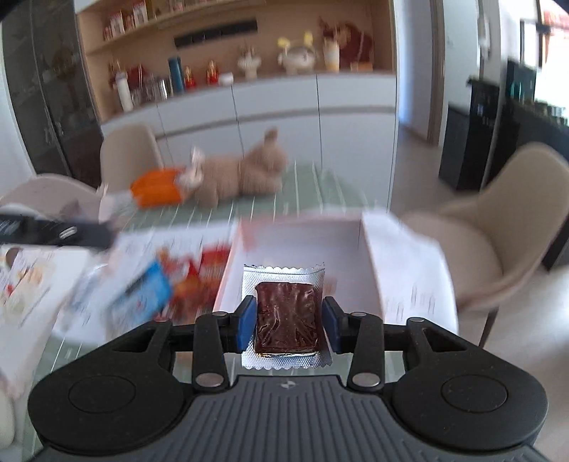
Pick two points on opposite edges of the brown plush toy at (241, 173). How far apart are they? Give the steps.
Actual span ≈ 23.2 cm
Edges: (190, 196), (286, 155)
Span in pixels = √((286 − 190)² + (196 − 155)²) = 104 px
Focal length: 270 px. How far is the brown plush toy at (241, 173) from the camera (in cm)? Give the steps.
Distance = focal length × actual span ÷ span in pixels = 270 × 23.2 ÷ 104 = 60.2 cm
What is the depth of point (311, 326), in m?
0.131
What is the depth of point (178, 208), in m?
0.610
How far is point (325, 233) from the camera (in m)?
0.419
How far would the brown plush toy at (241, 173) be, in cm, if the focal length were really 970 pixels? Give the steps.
Distance = focal length × actual span ÷ span in pixels = 970 × 23.2 ÷ 104 = 216.4 cm
